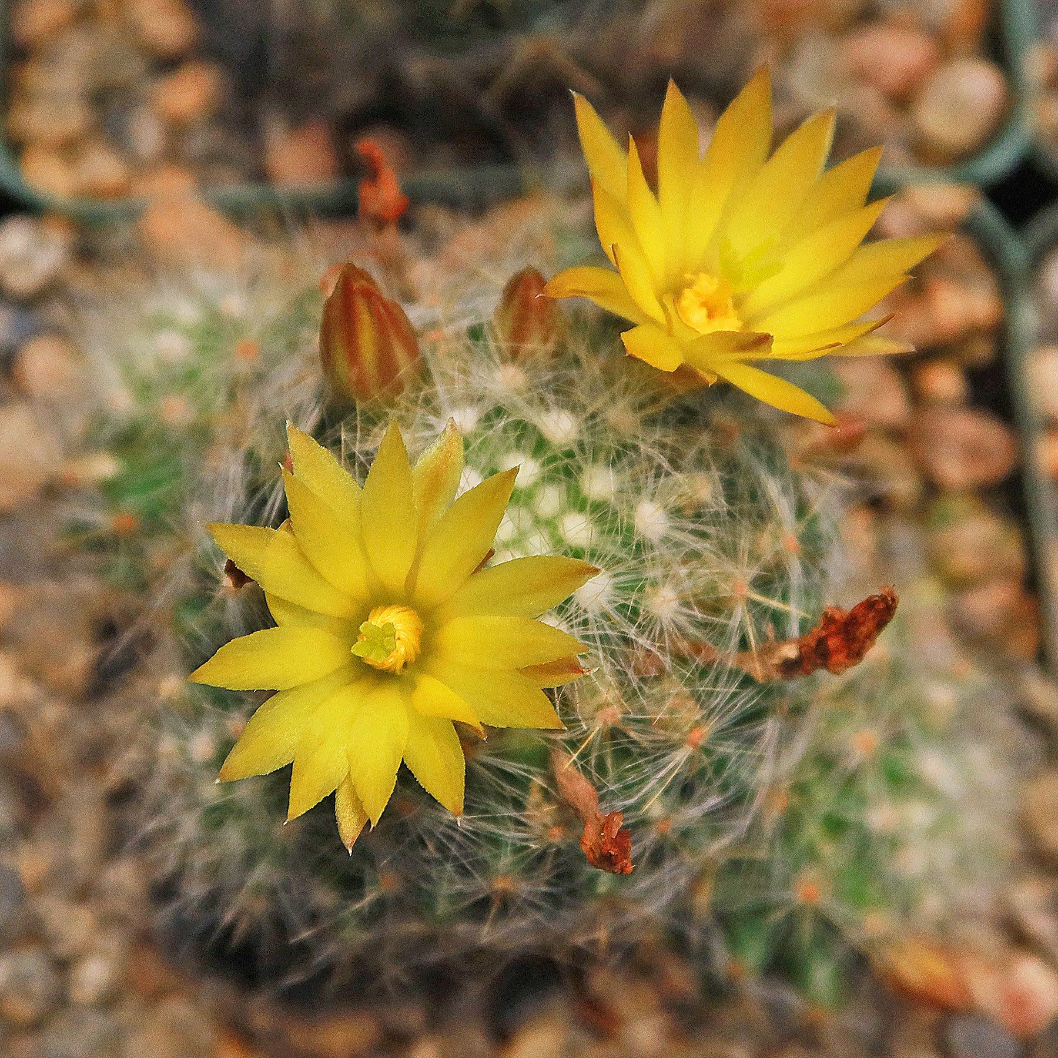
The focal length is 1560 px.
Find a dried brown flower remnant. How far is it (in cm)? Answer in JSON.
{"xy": [814, 645], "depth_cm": 6.9}
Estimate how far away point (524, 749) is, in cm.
7.1
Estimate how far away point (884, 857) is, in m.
0.09
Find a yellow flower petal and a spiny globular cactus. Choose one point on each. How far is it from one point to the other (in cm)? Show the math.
Yellow flower petal: at (676, 176), depth ≈ 7.1 cm
Spiny globular cactus: at (645, 630), depth ≈ 7.2 cm
Offset across the image ≈ 2.1 cm
Depth offset = 7.2 - 7.1 = 0.1 cm
Total distance = √(offset across the image² + depth offset²) = √(2.1² + 0.1²) = 2.1 cm
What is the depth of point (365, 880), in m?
0.08
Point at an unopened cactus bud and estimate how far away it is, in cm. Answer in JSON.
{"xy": [365, 340], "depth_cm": 7.1}
